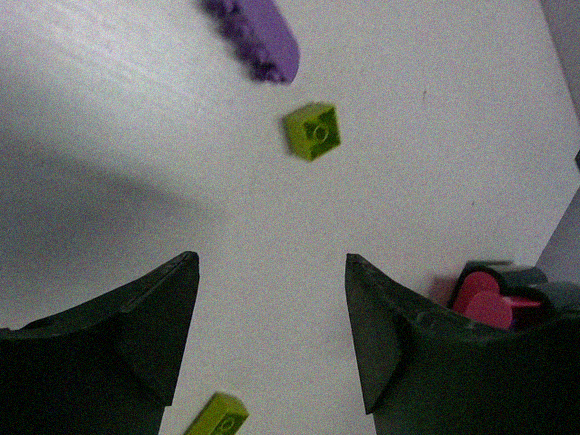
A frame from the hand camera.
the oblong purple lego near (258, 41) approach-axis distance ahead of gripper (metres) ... 0.122
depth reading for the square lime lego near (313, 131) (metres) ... 0.251
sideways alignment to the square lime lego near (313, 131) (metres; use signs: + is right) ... 0.025
